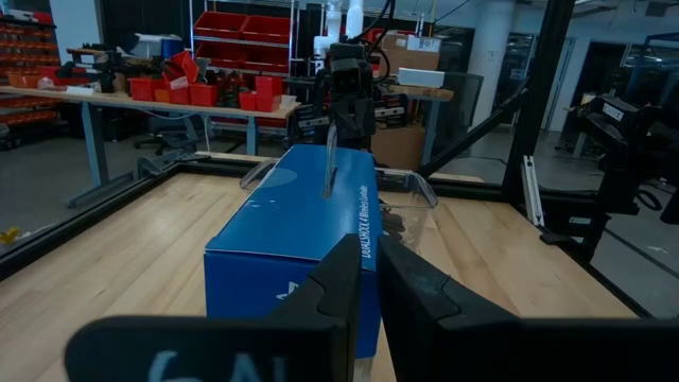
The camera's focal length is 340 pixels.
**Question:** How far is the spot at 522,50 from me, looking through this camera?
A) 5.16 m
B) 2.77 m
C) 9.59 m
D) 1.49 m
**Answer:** A

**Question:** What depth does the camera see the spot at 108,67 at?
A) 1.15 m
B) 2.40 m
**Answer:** B

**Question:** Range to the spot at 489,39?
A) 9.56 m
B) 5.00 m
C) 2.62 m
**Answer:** B

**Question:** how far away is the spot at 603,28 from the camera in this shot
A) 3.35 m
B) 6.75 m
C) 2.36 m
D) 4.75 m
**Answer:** D

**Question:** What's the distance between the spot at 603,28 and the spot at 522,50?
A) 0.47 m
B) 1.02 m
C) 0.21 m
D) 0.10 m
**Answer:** B

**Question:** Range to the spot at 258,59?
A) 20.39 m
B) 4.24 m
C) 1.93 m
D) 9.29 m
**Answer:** B

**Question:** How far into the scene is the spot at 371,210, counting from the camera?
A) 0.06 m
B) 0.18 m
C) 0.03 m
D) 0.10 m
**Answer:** B

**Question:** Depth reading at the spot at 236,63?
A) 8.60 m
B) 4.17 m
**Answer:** B

